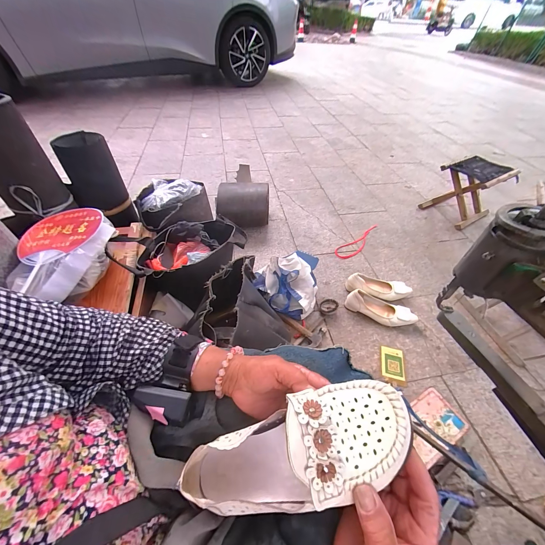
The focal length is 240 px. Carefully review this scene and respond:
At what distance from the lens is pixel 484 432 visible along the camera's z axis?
641mm

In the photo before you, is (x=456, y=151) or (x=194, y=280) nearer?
(x=194, y=280)

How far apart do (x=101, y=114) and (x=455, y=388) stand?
3.010m

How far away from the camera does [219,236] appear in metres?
0.891

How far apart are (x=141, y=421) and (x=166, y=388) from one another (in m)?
0.043

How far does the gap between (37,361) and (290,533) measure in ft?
0.976

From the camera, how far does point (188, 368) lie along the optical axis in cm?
29.0

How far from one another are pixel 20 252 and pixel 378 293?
1.083 metres

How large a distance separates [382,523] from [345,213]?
1240mm

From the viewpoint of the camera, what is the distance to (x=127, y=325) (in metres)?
0.307

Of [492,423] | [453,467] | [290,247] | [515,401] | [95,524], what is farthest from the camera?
[290,247]

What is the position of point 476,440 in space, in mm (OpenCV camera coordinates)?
(527, 433, 629)

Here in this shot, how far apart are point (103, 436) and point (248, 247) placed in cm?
88.6

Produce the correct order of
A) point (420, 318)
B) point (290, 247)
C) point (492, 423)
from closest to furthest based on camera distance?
point (492, 423), point (420, 318), point (290, 247)

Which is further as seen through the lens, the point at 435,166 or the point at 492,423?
the point at 435,166

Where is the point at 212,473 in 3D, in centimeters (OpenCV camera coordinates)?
(-6.7, 22.2, 27.0)

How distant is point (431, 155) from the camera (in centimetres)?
176.9

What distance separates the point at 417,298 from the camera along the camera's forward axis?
0.929 meters

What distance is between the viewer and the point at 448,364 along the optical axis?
0.767m

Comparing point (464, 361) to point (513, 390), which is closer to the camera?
point (513, 390)

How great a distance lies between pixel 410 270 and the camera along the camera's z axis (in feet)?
3.361

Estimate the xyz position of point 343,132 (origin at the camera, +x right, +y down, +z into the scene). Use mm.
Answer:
(582, -1147, 1991)

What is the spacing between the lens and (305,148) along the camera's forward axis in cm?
185.3
